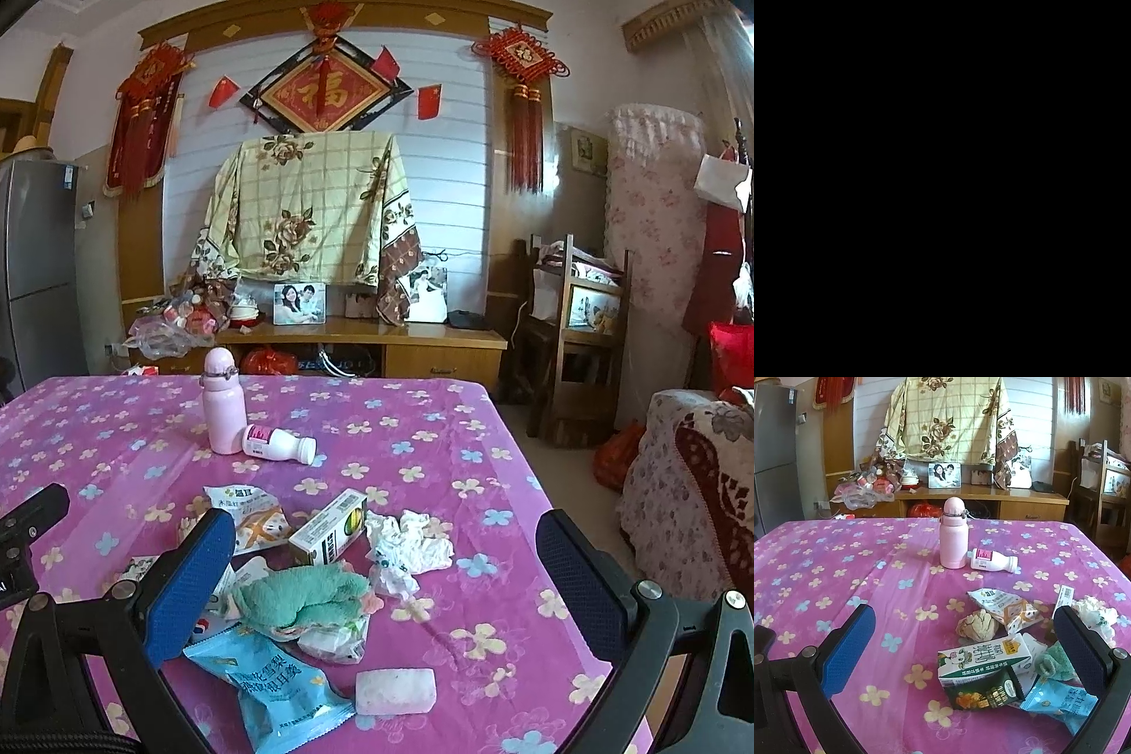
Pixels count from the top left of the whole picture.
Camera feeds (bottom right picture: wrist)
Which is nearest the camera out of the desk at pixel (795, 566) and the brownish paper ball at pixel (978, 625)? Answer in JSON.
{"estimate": "brownish paper ball"}
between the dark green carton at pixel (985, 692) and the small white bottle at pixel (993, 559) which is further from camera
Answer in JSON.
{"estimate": "small white bottle"}
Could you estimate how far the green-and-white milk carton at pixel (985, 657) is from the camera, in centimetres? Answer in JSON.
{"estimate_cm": 24.0}
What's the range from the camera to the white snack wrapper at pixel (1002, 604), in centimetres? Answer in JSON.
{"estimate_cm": 37.5}
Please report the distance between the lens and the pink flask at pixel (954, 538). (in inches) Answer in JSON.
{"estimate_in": 19.0}
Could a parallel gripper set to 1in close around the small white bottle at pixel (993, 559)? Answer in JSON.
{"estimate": false}
